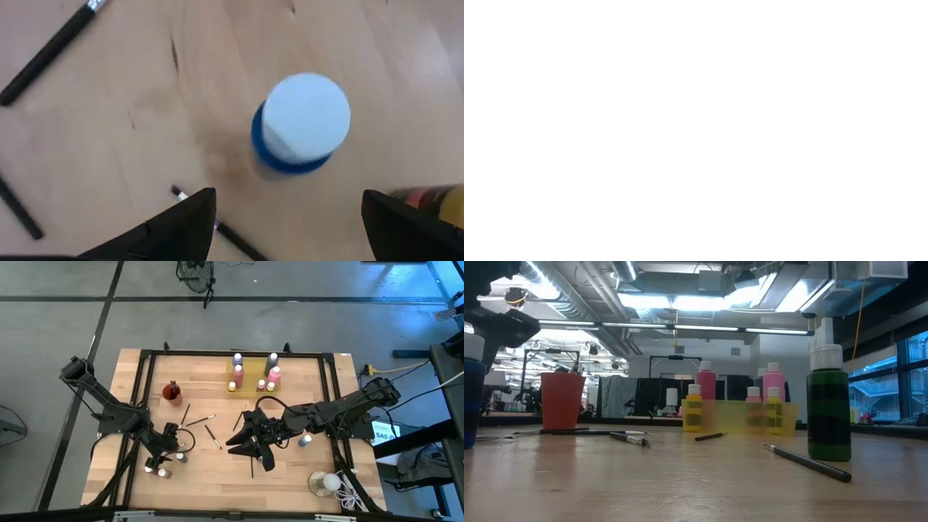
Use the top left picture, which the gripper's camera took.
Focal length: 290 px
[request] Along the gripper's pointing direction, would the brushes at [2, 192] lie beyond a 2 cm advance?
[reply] Yep
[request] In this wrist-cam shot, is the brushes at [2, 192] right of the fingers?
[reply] Nope
